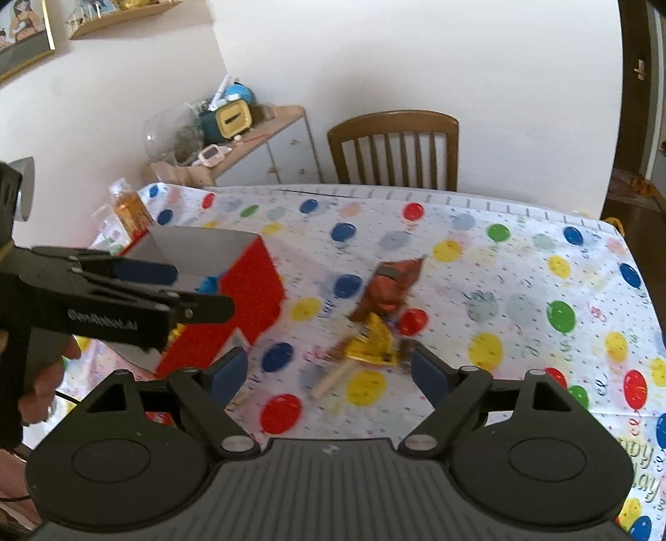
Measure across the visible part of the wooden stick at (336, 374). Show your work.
Real size ≈ 6.1 cm
Edges: (312, 396), (355, 359)
Apparent size = √((355 − 312)² + (396 − 359)²) = 57 px
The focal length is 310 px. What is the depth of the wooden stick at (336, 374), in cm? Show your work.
Depth = focal length × real size ÷ apparent size = 310 × 6.1 ÷ 57 = 33.2 cm
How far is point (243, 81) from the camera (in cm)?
113.9
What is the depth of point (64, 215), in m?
0.668
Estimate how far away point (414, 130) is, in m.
0.913
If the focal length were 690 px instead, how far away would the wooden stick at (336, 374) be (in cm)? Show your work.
Depth = focal length × real size ÷ apparent size = 690 × 6.1 ÷ 57 = 73.8 cm
